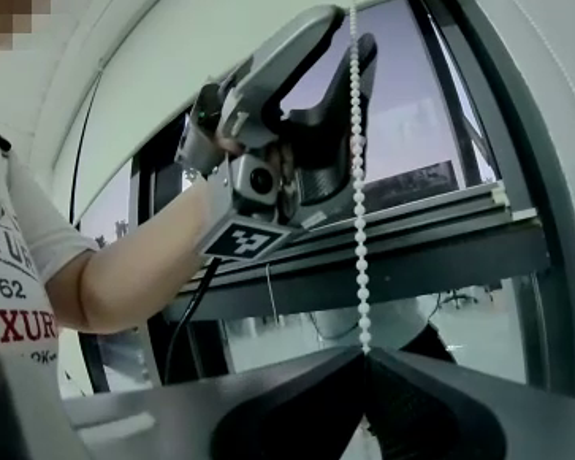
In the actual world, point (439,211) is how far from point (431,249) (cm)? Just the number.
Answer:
5.4
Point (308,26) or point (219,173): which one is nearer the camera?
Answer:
point (308,26)
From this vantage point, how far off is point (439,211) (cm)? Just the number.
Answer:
27.1
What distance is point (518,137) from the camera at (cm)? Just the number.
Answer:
19.9
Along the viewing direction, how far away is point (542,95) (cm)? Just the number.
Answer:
15.2
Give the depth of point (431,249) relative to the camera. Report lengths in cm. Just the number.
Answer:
27.8
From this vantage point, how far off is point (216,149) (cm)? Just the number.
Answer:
17.5
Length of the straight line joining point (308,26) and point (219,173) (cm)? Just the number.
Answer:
10.8
